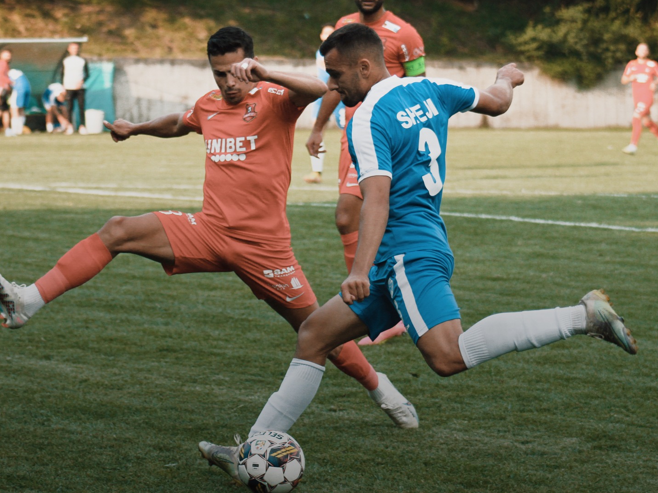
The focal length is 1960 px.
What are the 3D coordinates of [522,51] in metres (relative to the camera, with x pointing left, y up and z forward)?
(-7.07, 7.13, 71.28)

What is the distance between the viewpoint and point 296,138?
48.7 m

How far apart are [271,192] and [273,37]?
198 ft

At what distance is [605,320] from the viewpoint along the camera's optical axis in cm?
713

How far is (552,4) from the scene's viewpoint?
3122 inches

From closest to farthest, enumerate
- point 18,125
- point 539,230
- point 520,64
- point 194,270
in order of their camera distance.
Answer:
1. point 194,270
2. point 539,230
3. point 18,125
4. point 520,64

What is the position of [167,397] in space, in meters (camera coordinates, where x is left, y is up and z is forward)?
(0.81, -0.76, 9.89)

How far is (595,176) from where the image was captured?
32.9 m

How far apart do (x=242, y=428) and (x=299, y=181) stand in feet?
69.3

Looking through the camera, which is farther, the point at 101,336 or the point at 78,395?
the point at 101,336

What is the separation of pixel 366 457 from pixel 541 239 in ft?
39.4

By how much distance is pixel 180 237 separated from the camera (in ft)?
29.7

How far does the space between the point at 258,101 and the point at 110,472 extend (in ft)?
7.27

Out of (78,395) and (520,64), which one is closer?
(78,395)

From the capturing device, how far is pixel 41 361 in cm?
1090

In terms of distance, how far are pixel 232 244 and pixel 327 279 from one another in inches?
274

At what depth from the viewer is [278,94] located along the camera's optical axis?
9225 millimetres

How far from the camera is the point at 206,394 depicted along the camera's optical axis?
10.0m

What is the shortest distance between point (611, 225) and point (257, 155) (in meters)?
13.6

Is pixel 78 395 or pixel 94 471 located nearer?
pixel 94 471

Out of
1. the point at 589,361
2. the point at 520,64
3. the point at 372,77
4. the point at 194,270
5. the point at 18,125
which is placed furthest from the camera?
the point at 520,64

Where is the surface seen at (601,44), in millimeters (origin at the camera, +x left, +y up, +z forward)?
(-9669, 7190, 69442)

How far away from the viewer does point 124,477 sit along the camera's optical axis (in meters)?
7.74
